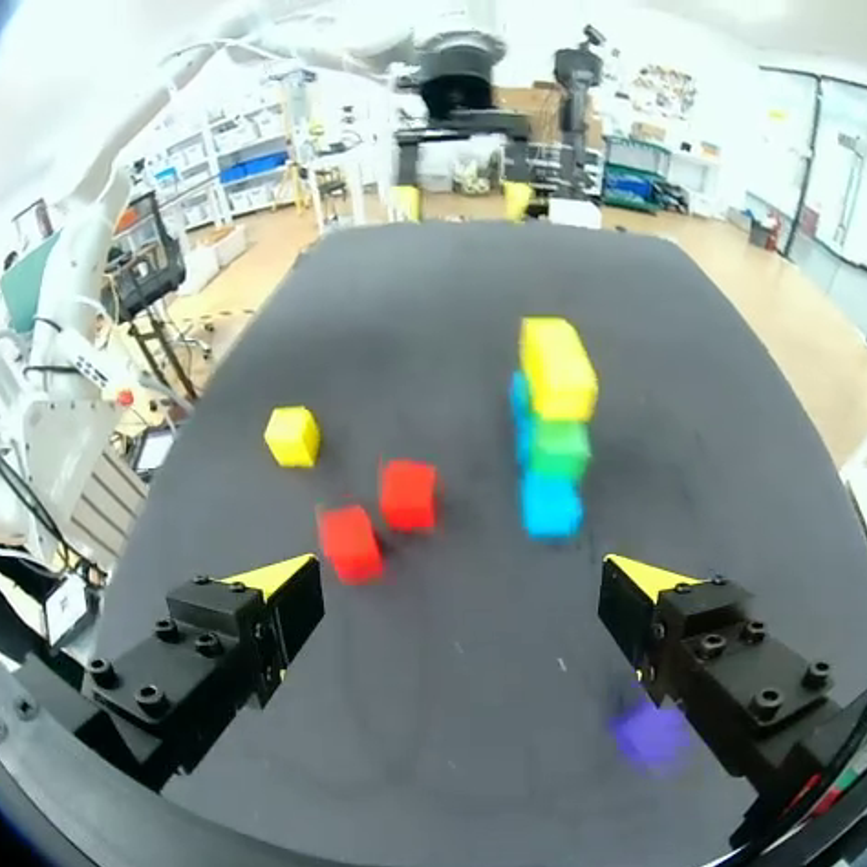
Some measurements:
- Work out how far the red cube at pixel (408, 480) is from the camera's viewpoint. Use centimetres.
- About 24.1 cm.
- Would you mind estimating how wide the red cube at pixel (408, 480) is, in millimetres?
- About 33 mm.
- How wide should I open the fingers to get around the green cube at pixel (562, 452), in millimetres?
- About 35 mm.
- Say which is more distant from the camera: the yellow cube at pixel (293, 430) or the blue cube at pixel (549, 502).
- The yellow cube.
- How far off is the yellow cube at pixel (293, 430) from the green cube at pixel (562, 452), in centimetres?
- About 19.2 cm.
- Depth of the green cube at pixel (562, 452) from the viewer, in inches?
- About 8.7 in.
